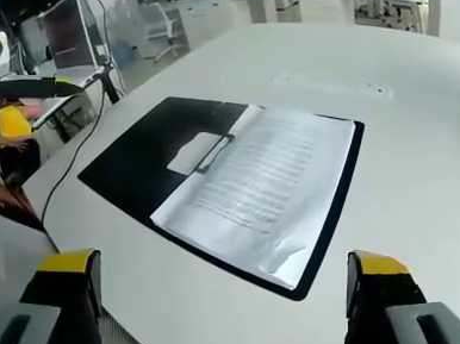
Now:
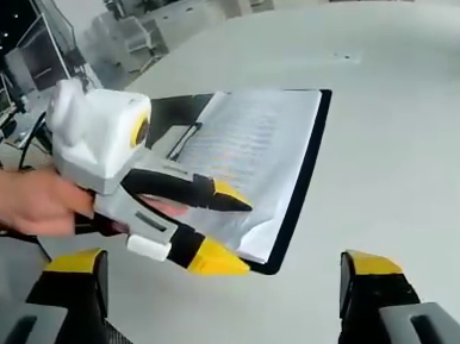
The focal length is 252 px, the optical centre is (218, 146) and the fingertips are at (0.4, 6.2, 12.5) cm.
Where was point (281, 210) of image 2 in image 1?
[313, 240]
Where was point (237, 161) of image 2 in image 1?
[272, 184]
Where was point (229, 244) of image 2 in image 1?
[262, 267]
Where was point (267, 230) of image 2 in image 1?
[299, 258]
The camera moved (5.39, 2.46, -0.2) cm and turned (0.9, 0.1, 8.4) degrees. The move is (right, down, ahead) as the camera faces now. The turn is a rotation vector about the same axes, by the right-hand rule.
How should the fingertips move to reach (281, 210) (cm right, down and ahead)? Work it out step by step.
In image 1: (313, 240)
Lens distortion: too large to triangulate
Estimated depth ≈ 25.7 cm
Right of the camera ≈ 6.8 cm
Down from the camera ≈ 6.8 cm
Offset = (right, down, depth) − fingertips = (6.8, 6.8, 25.7) − (0.4, 6.2, 12.5) = (6.4, 0.6, 13.2) cm
Between the fingers? no
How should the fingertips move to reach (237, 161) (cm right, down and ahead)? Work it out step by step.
In image 1: (272, 184)
Lens distortion: small
With the camera's turn undone = (272, 184) rotated by (-0.9, -0.1, -8.4) degrees = (277, 180)
Disparity in x = 277 − 237 = 40 px
Pixels from centre = 277 − 218 = 59 px
Depth = (focal length × move right − pixels from centre × move ahead) / disparity = (252 × 5.39 − 59 × (-0.2)) / 40 = (1358.28 − (-11.8)) / 40 = 1370.08 / 40 = 34.3 cm
Right of the camera = (x − centre x) × depth / focal length = (237 − 218) × 34.3 / 252 = 2.6 cm
Down from the camera = (y − centre y) × depth / focal length = (161 − 146) × 34.3 / 252 = 2.0 cm
Offset = (right, down, depth) − fingertips = (2.6, 2.0, 34.3) − (0.4, 6.2, 12.5) = (2.2, -4.2, 21.8) cm
Between the fingers? no
